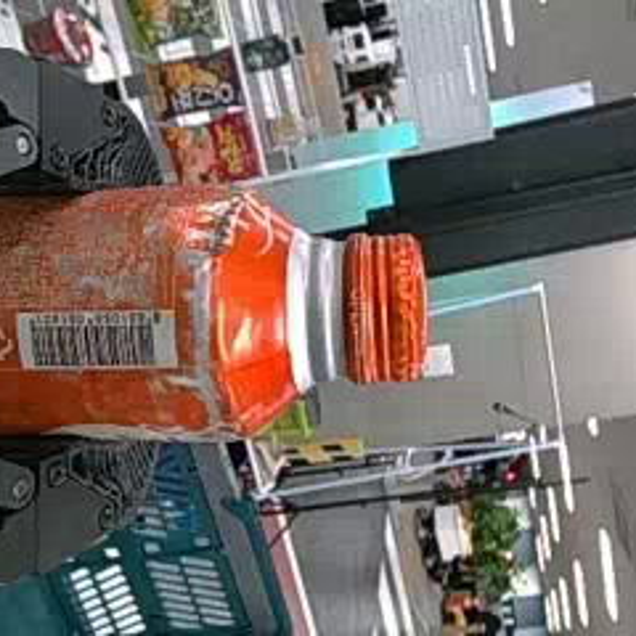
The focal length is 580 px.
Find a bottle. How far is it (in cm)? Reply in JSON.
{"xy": [109, 306], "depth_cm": 12.6}
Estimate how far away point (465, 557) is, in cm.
646.0
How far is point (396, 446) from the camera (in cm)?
239.5
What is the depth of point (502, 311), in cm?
219.9
